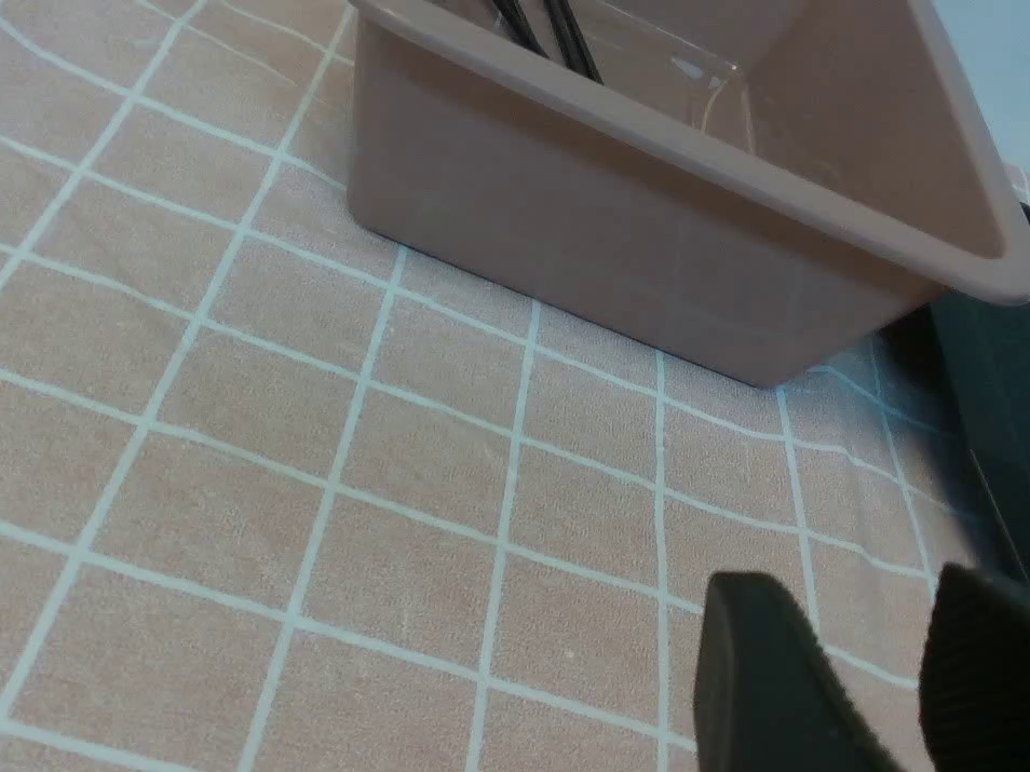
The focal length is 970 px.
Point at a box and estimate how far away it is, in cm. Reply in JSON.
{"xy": [605, 247], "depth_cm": 29.1}
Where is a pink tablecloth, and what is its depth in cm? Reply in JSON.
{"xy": [216, 432], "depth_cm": 24.1}
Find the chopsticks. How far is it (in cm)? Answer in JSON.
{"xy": [567, 39], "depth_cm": 44.1}
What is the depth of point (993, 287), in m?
0.263
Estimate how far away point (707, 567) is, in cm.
27.7
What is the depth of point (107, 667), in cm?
19.6
